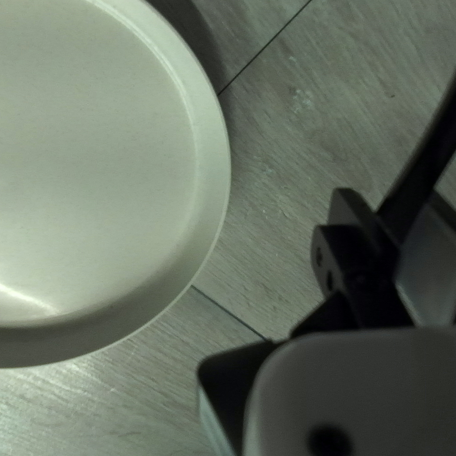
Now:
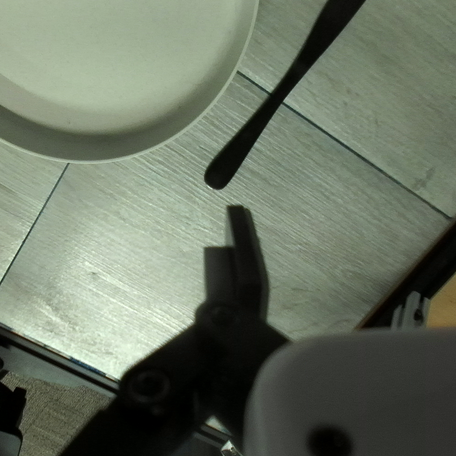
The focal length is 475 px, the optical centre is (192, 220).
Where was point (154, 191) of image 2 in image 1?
[67, 376]
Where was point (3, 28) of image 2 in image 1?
out of view
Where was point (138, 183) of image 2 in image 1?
[50, 369]
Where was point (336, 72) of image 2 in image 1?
[273, 282]
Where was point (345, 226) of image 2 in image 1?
hidden
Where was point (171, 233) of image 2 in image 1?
[79, 412]
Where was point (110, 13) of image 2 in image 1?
[47, 213]
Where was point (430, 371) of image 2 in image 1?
on the gripper
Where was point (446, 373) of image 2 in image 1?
on the gripper
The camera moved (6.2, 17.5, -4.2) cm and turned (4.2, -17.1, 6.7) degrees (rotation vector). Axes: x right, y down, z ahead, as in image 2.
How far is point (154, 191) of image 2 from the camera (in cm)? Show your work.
In image 1: (67, 376)
Lens distortion: small
With the camera's turn undone = (67, 376) rotated by (-4.2, 17.1, -6.7) degrees = (231, 416)
Shift in y = 416 - 191 = 225 px
Pixels from centre = 416 - 220 = 196 px
Depth = (focal length * move down - pixels from centre * move ahead) / shift = (475 * 17.5 - 196 * (-4.2)) / 225 = (8312.5 - (-823.2)) / 225 = 9135.7 / 225 = 40.6 cm
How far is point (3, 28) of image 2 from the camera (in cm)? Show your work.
In image 1: out of view, so can't triangulate
Depth by eye ≈ 35.0 cm
